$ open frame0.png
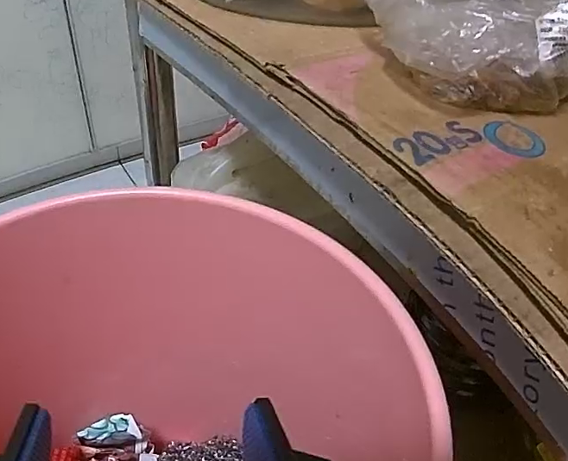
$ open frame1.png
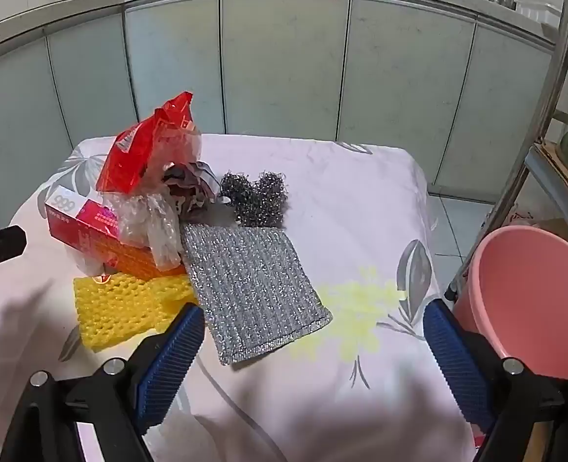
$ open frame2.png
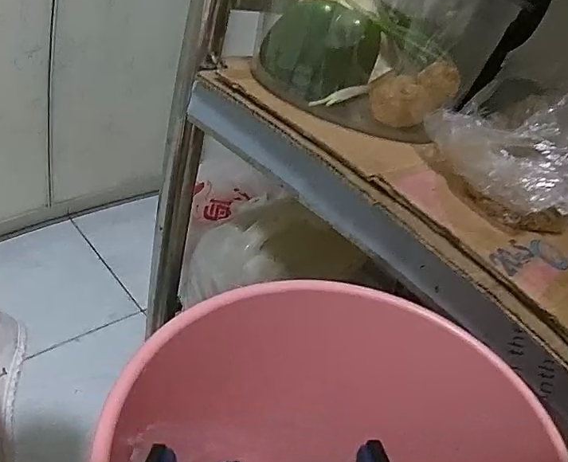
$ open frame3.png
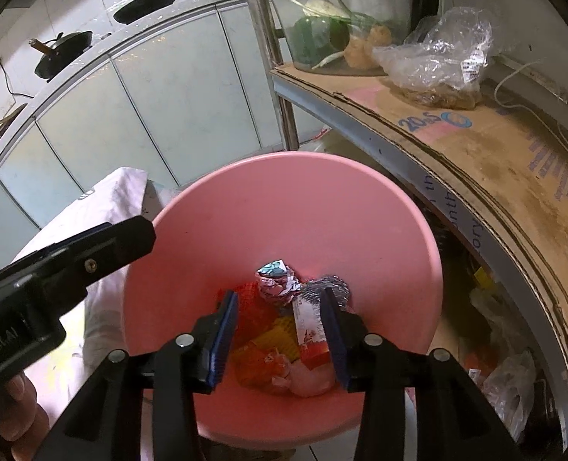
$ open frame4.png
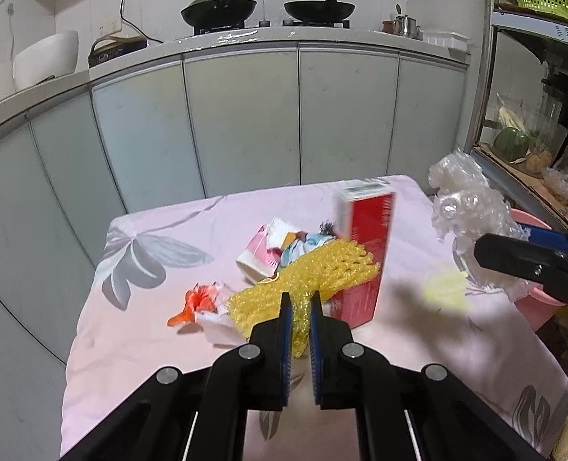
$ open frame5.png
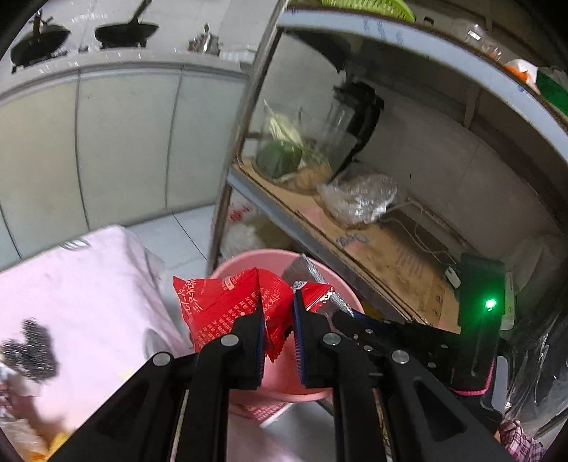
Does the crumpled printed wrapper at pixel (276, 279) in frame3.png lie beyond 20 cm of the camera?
yes

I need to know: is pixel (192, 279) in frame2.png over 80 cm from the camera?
no

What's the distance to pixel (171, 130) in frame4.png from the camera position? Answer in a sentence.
From where the picture was taken, pixel (171, 130) in frame4.png is about 88.0 cm away.

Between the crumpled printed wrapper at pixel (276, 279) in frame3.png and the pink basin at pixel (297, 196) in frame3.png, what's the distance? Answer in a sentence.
The pink basin at pixel (297, 196) in frame3.png lies at a distance from the crumpled printed wrapper at pixel (276, 279) in frame3.png of about 12.0 cm.

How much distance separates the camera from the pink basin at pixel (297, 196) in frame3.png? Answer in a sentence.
The pink basin at pixel (297, 196) in frame3.png appears at a camera distance of 22.7 cm.

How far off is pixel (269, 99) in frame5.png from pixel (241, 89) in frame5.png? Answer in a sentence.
The Euclidean distance from pixel (241, 89) in frame5.png to pixel (269, 99) in frame5.png measures 13.1 cm.

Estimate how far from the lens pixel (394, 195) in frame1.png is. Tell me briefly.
Pixel (394, 195) in frame1.png sits 31.4 cm from the camera.

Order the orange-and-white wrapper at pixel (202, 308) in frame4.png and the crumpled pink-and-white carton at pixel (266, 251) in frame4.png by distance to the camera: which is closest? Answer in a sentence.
In the comparison between the orange-and-white wrapper at pixel (202, 308) in frame4.png and the crumpled pink-and-white carton at pixel (266, 251) in frame4.png, the closer to the camera is the orange-and-white wrapper.

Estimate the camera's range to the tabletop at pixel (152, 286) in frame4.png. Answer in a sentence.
The distance from the camera to the tabletop at pixel (152, 286) in frame4.png is 29.0 cm.

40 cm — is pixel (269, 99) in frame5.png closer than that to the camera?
no

